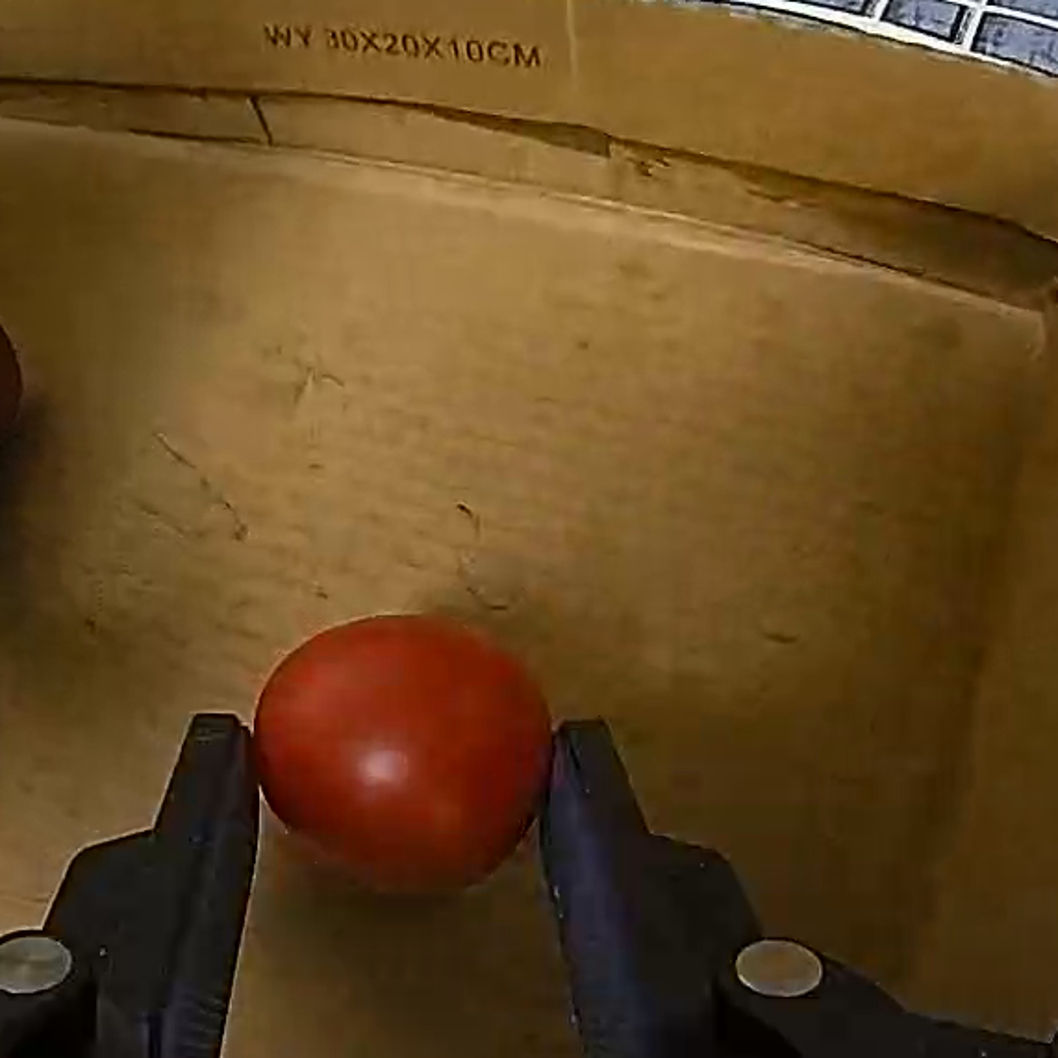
Depth estimate for the cardboard tray, please. (Unit: cm) Answer in a sentence. Seen from the camera, the cardboard tray lies at a depth of 14.7cm.
From where this photo was taken, how far away is the tomato at [399, 732]? (Unit: cm) Answer in a sentence. The tomato at [399, 732] has a depth from the camera of 10.6cm.
Looking at the picture, what's the actual width of the tomato at [399, 732]? (Unit: cm) Answer in a sentence. The width of the tomato at [399, 732] is 3.0cm.
So how far is the tomato at [399, 732] from the cardboard tray at [717, 356]? (Unit: cm) Reply in plain English. Straight-line distance, the tomato at [399, 732] to the cardboard tray at [717, 356]: 7.1cm.
